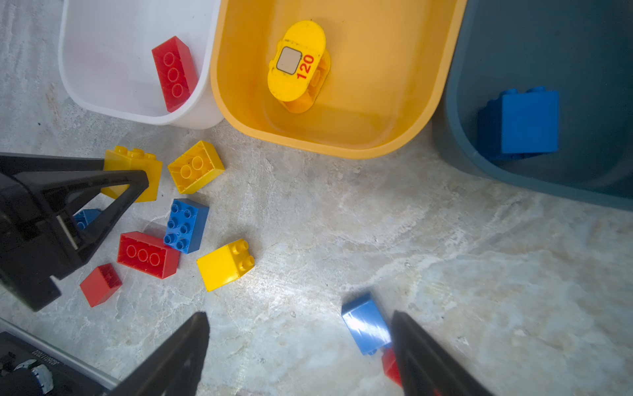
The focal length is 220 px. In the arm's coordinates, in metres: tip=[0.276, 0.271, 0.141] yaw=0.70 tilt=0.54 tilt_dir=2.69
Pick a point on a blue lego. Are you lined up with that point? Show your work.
Blue lego: pixel (523, 119)
Where the gripper would land: (329, 255)
Error right in the picture ≈ 0.138 m
Error up in the picture ≈ 0.101 m
Picture right, in the arm's axes = (cos(yaw), sin(yaw)) = (cos(0.70), sin(0.70)) = (0.765, 0.644)
Picture up, in the arm's axes = (-sin(yaw), cos(yaw)) = (-0.644, 0.765)
Move = error right × picture right + error up × picture up = 0.138 × (0.765, 0.644) + 0.101 × (-0.644, 0.765) = (0.041, 0.166) m
Goal = tip + move = (0.276, 0.271) + (0.041, 0.166) = (0.317, 0.437) m
Distance to move = √(0.041² + 0.166²) = 0.171 m
Lined up (within 0.02 m)? 0.171 ≥ 0.02, so no
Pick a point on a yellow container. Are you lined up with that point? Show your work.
Yellow container: pixel (343, 149)
Where the gripper would land: (329, 255)
Error right in the picture ≈ 0.018 m
Error up in the picture ≈ 0.082 m
Picture right, in the arm's axes = (cos(yaw), sin(yaw)) = (cos(0.70), sin(0.70)) = (0.765, 0.644)
Picture up, in the arm's axes = (-sin(yaw), cos(yaw)) = (-0.644, 0.765)
Move = error right × picture right + error up × picture up = 0.018 × (0.765, 0.644) + 0.082 × (-0.644, 0.765) = (-0.039, 0.074) m
Goal = tip + move = (0.276, 0.271) + (-0.039, 0.074) = (0.237, 0.345) m
Distance to move = √((-0.039)² + 0.074²) = 0.084 m
Lined up (within 0.02 m)? 0.084 ≥ 0.02, so no
